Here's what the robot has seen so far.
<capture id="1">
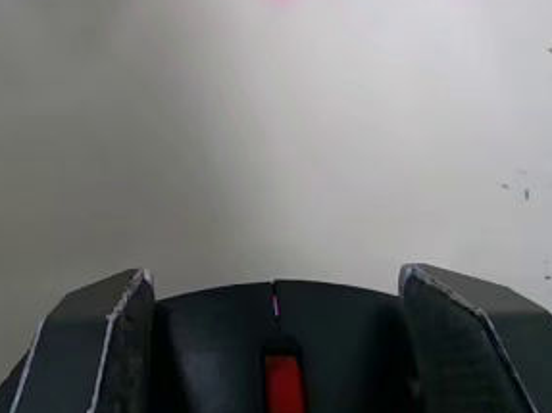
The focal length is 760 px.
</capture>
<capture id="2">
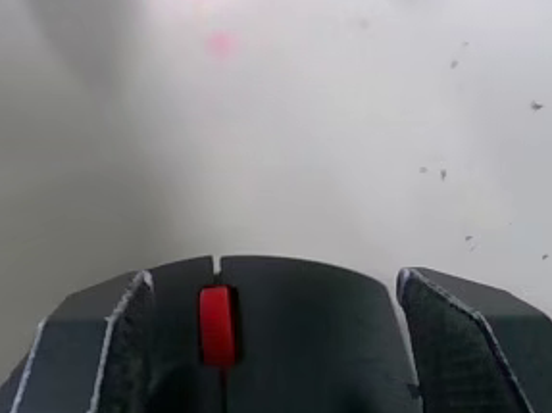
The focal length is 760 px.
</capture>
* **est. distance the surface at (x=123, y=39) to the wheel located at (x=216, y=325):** 0.101 m
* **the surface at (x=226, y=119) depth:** 0.164 m
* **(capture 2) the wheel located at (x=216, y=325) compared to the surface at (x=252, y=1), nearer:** the wheel located at (x=216, y=325)
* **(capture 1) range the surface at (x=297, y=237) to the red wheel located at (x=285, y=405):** 0.044 m
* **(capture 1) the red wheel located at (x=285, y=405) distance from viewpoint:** 0.091 m
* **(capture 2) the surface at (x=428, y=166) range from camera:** 0.155 m
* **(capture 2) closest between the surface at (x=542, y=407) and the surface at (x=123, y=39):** the surface at (x=542, y=407)
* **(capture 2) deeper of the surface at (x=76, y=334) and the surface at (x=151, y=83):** the surface at (x=151, y=83)
